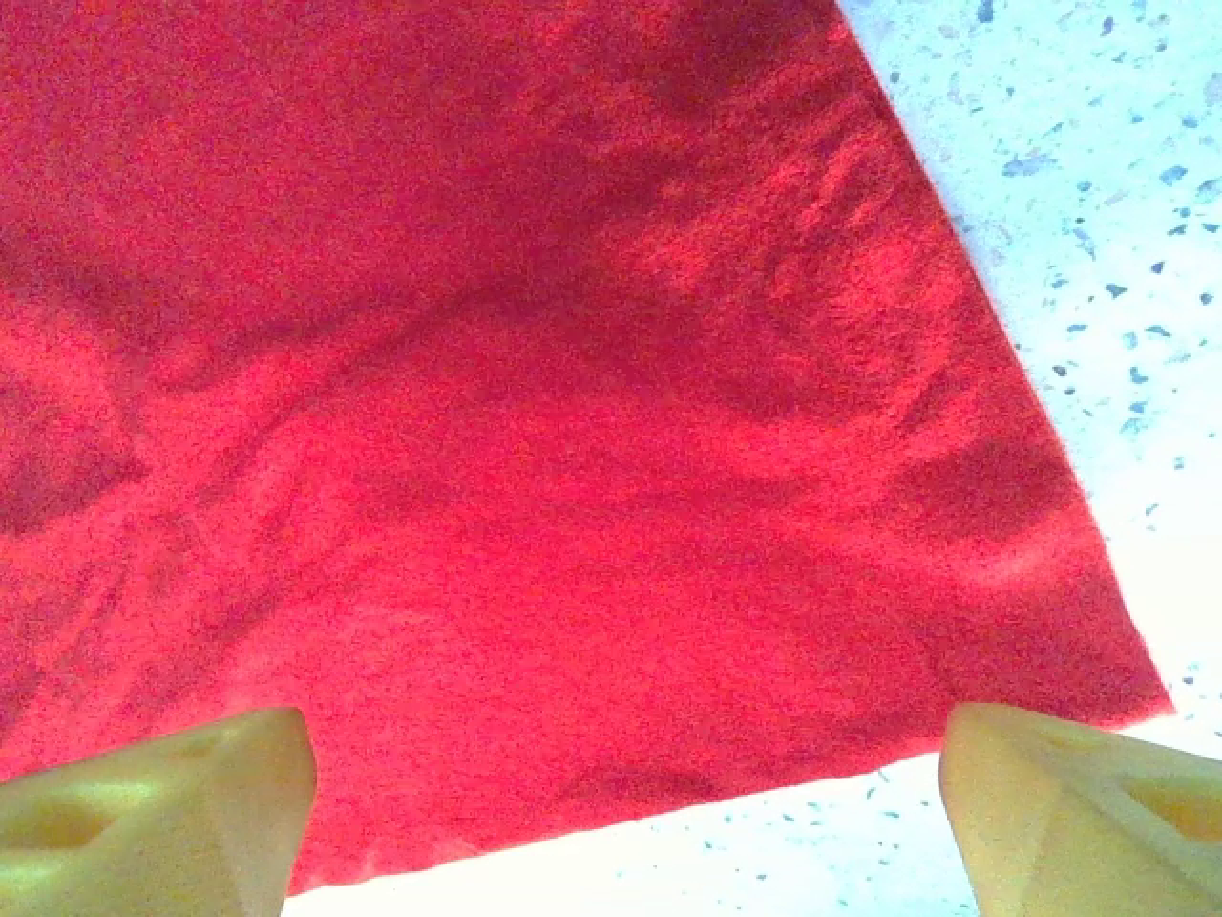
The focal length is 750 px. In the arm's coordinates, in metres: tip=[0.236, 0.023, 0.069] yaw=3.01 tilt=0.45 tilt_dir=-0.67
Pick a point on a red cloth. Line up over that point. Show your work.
Red cloth: pixel (516, 386)
Spot straight below the gripper: (740, 577)
Gap right in the picture ≈ -0.048 m
Gap up in the picture ≈ 0.036 m
Picture right, in the arm's axes = (cos(yaw), sin(yaw)) = (cos(3.01), sin(3.01)) = (-0.991, 0.131)
Picture up, in the arm's axes = (-sin(yaw), cos(yaw)) = (-0.131, -0.991)
Move = gap right · picture right + gap up · picture up = -0.048 · (-0.991, 0.131) + 0.036 · (-0.131, -0.991) = (0.043, -0.042) m
Goal = tip + move = (0.236, 0.023) + (0.043, -0.042) = (0.279, -0.019) m
Distance to move = √(0.043² + (-0.042)²) = 0.060 m
Lined up before the move (within 0.02 m)? 0.060 ≥ 0.02, so no
